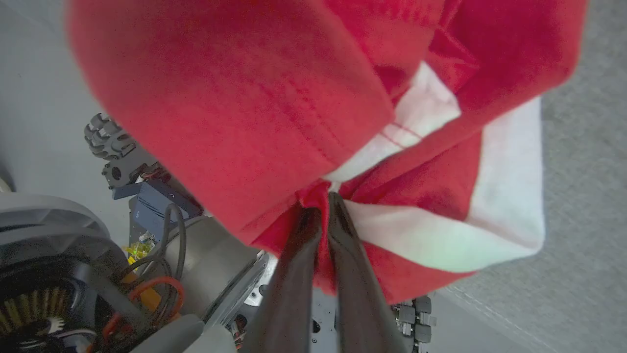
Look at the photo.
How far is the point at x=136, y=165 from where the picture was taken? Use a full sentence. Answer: From the lens, the point at x=136, y=165 is about 40.3 cm away.
